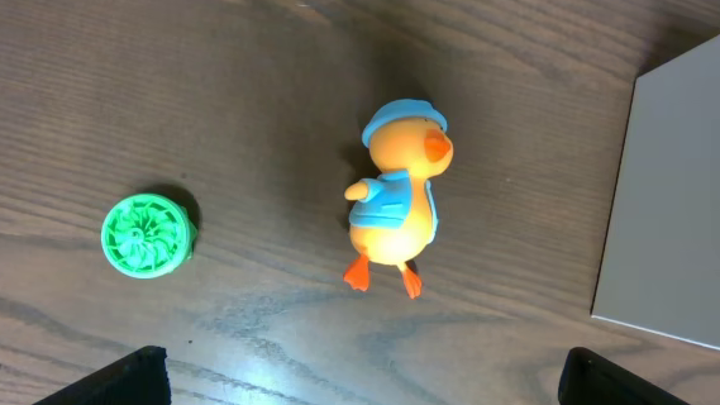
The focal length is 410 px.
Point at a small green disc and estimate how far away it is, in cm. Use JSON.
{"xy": [148, 229], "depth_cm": 25.0}
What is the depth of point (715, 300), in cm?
20.4
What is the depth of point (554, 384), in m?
0.30
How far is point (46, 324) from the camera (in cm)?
26.4
